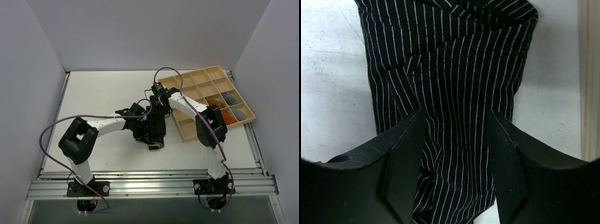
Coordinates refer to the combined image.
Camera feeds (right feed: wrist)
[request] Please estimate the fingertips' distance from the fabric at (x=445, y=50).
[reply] roughly 4.0 cm
